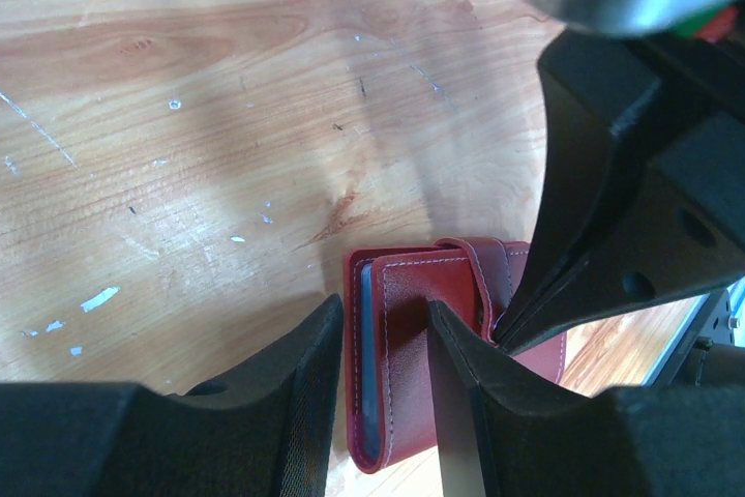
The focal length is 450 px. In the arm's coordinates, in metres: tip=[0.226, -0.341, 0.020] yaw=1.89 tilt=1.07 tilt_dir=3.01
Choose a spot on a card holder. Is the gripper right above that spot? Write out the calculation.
Card holder: pixel (406, 342)
Where the gripper would land: (384, 308)
Gap right in the picture ≈ 0.004 m
Gap up in the picture ≈ -0.010 m
Picture right, in the arm's axes = (cos(yaw), sin(yaw)) = (cos(1.89), sin(1.89)) = (-0.314, 0.949)
Picture up, in the arm's axes = (-sin(yaw), cos(yaw)) = (-0.949, -0.314)
Move = gap right × picture right + gap up × picture up = 0.004 × (-0.314, 0.949) + (-0.010) × (-0.949, -0.314) = (0.008, 0.007) m
New position = tip + move = (0.226, -0.341) + (0.008, 0.007) = (0.234, -0.334) m
Length of the move = √(0.008² + 0.007²) = 0.011 m
Lined up (within 0.02 m)? 0.011 < 0.02, so yes
